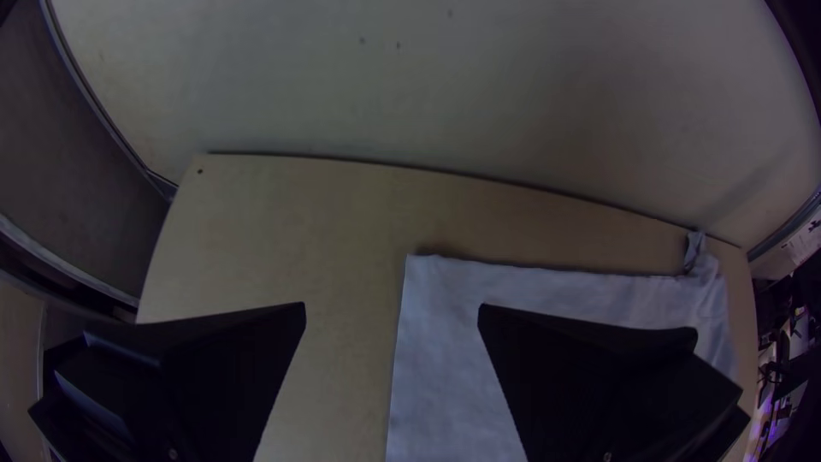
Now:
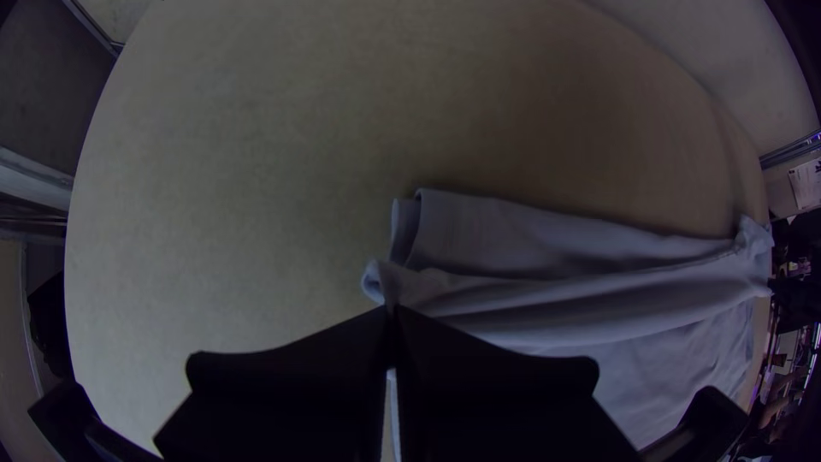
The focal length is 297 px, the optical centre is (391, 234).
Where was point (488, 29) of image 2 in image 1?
[473, 269]
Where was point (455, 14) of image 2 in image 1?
[447, 257]
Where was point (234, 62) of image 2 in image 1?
[273, 295]
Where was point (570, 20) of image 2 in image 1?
[553, 223]
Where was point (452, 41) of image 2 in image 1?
[441, 290]
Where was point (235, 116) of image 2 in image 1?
hidden
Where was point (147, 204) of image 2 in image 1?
hidden
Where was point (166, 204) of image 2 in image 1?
hidden
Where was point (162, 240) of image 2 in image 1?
hidden
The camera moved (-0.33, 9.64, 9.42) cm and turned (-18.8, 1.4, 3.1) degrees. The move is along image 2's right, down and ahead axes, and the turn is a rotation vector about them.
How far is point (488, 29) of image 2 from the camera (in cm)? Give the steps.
In image 1: (473, 269)
Lens distortion: too large to triangulate
Depth ≈ 17.8 cm
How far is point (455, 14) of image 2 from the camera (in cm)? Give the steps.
In image 1: (447, 257)
Lens distortion: too large to triangulate
Depth ≈ 17.7 cm
